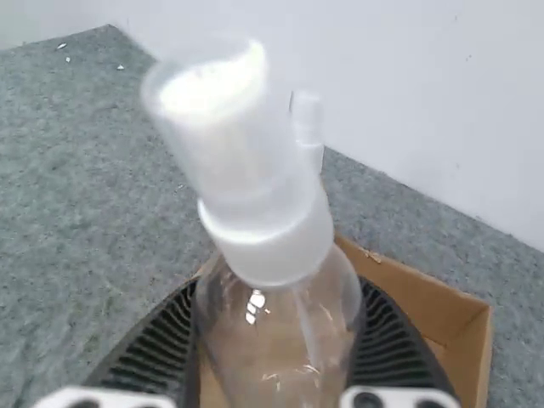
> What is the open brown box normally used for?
Holding or packing things
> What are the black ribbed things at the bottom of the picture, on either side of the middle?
They are the fingers of the gripper.
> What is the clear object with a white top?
A plastic pump bottle
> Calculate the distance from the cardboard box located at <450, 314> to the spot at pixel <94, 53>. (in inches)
20.1
